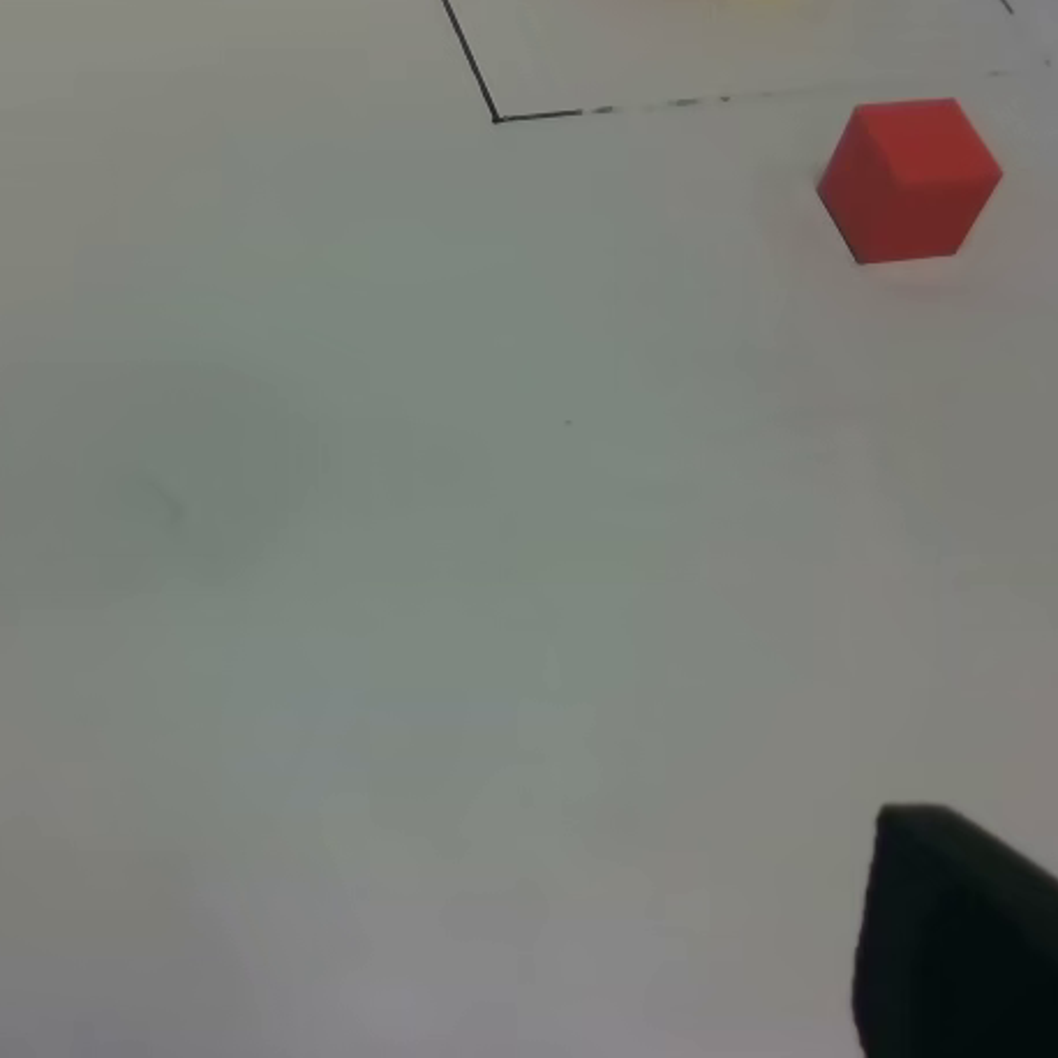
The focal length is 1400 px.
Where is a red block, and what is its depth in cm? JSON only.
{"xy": [911, 179], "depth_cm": 45.5}
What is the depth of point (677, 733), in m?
0.37
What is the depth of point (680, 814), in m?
0.36
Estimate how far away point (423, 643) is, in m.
0.38
